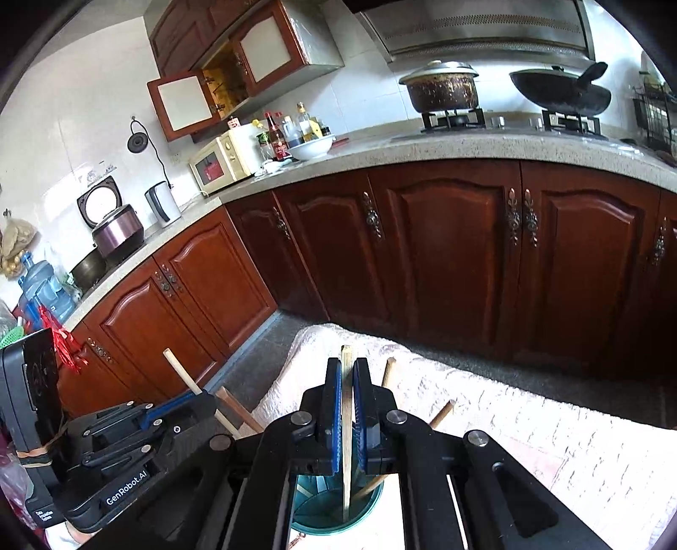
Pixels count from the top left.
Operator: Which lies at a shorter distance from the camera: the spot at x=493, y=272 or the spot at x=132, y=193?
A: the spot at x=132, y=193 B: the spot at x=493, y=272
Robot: B
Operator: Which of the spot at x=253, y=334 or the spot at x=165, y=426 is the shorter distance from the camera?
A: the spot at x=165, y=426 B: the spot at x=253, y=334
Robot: A
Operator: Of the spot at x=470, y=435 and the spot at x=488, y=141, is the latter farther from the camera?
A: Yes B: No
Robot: A
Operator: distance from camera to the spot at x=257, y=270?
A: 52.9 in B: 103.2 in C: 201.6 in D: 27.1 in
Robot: A
